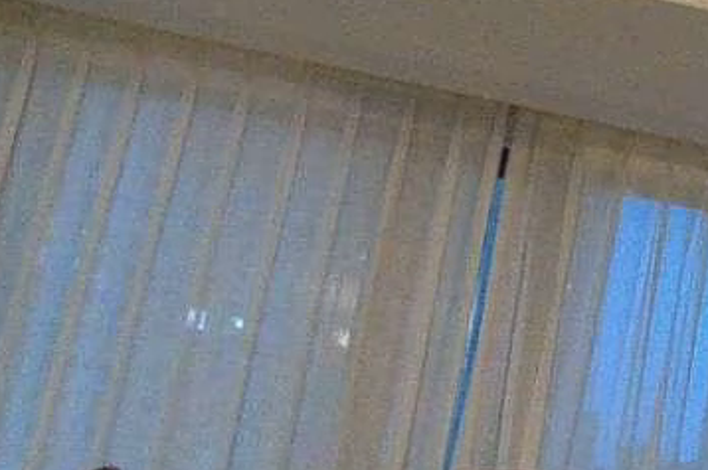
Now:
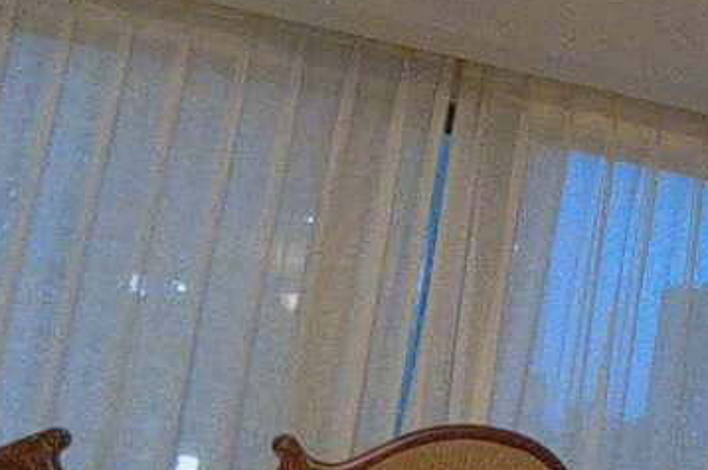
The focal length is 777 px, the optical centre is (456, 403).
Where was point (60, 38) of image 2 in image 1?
[129, 89]
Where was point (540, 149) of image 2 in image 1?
[594, 192]
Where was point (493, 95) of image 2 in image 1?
[547, 140]
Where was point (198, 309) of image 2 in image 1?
[252, 345]
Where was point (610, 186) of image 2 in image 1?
[665, 229]
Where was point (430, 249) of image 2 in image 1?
[481, 292]
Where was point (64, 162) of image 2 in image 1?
[128, 207]
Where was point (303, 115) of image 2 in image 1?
[358, 160]
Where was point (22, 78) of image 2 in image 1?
[92, 126]
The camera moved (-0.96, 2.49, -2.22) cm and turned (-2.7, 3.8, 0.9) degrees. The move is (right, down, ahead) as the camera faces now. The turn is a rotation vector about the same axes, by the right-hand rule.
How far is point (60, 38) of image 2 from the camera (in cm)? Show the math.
In image 1: (129, 89)
Lens distortion: small
Corrected for the turn = (129, 89) rotated by (2.7, -3.8, -0.9) degrees = (53, 41)
Parallax in x = 53 - 60 = -7 px, too small to triangulate
Depth ≈ 258.4 cm
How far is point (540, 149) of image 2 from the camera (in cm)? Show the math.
In image 1: (594, 192)
Lens distortion: small
Corrected for the turn = (594, 192) rotated by (2.7, -3.8, -0.9) degrees = (539, 153)
Parallax in y = 153 - 149 = 4 px, too small to triangulate
Depth ≈ 282.9 cm
